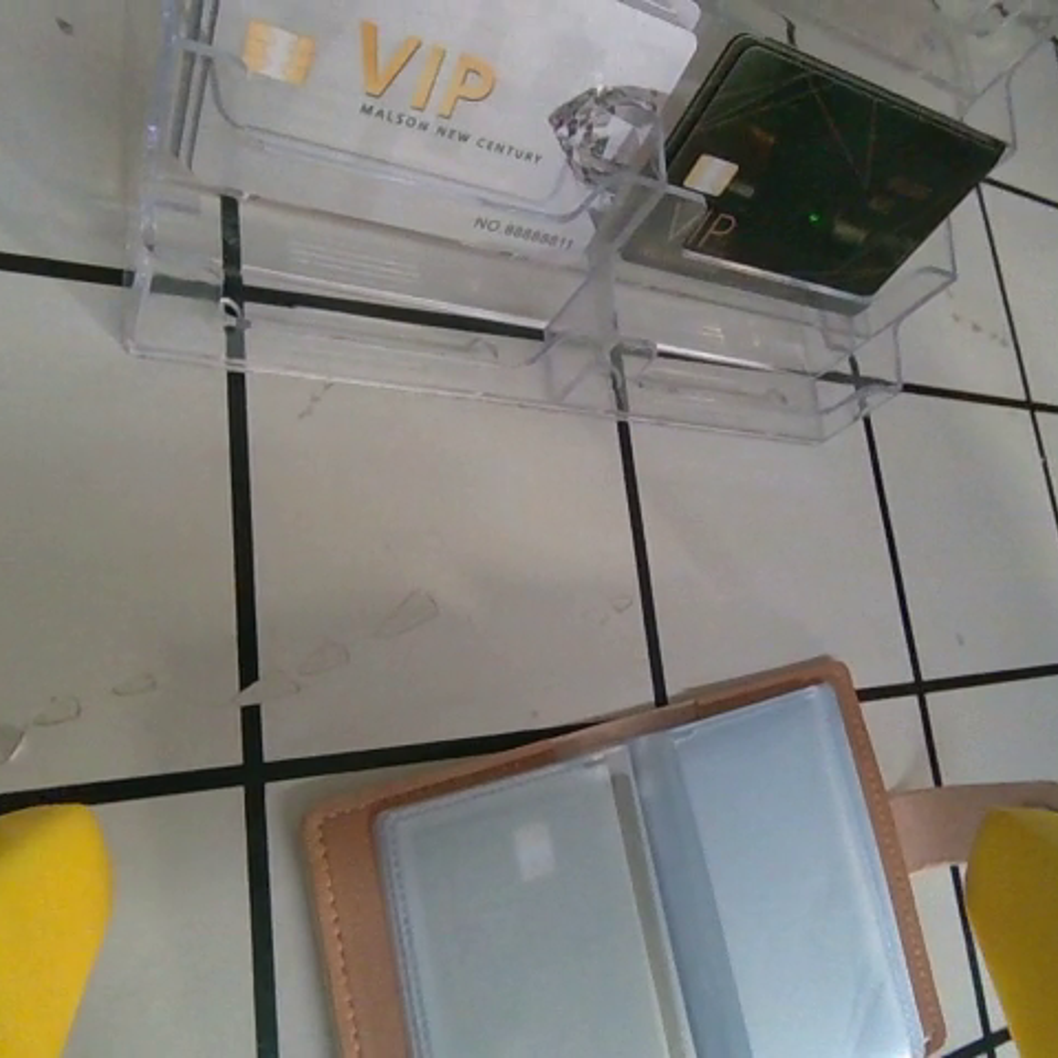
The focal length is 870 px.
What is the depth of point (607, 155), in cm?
18.1
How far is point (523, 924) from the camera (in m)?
0.18
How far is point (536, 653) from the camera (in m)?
0.20
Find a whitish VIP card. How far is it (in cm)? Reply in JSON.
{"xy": [439, 89], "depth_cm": 16.0}
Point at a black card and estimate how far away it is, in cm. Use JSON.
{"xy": [825, 166], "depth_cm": 19.9}
